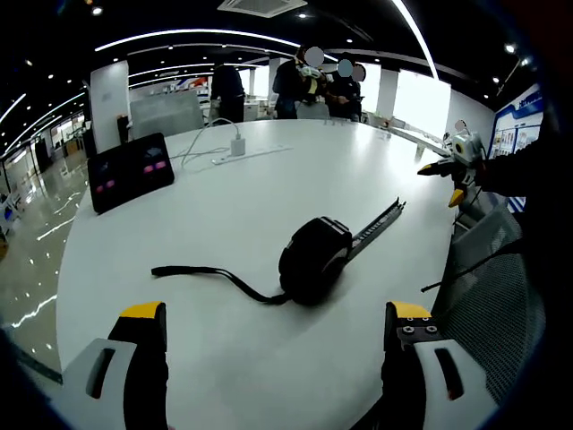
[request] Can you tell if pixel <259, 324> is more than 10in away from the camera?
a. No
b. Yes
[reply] a
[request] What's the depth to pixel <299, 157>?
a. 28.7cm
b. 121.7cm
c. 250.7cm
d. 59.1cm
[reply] d
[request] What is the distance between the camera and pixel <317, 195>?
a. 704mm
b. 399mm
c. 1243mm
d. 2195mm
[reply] b
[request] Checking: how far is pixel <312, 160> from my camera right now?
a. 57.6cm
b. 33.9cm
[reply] a
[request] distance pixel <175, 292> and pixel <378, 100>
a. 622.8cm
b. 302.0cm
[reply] a
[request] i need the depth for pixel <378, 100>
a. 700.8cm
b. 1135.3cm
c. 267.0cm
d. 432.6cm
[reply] d
